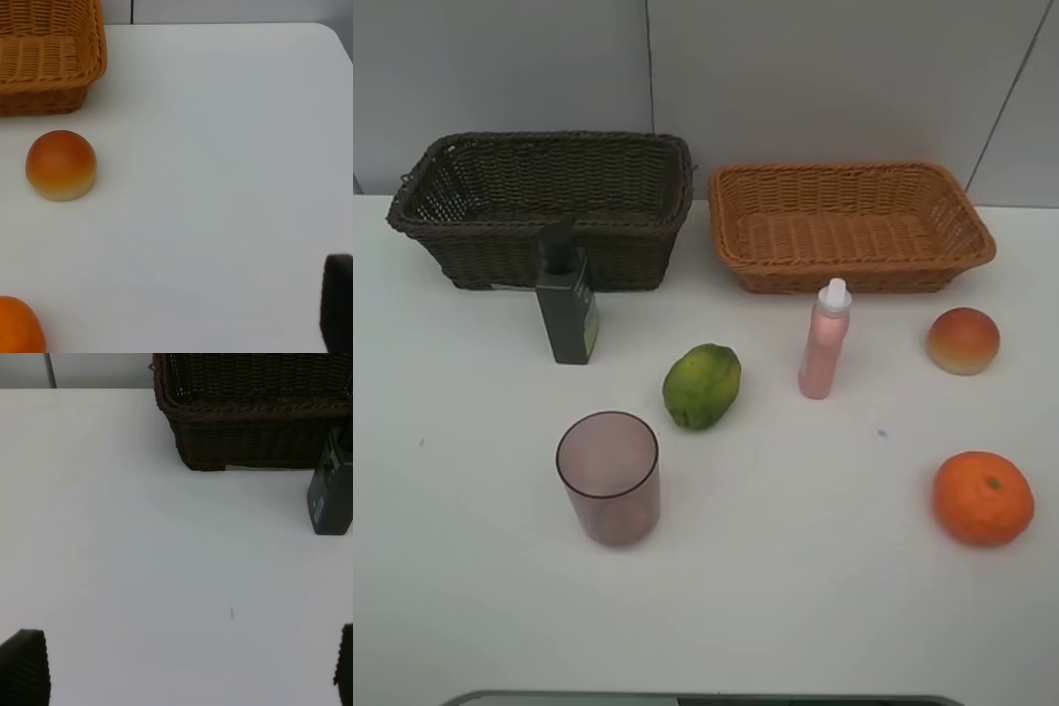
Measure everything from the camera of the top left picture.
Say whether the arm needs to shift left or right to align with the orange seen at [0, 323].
Left

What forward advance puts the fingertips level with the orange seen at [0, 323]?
Roughly 167 millimeters

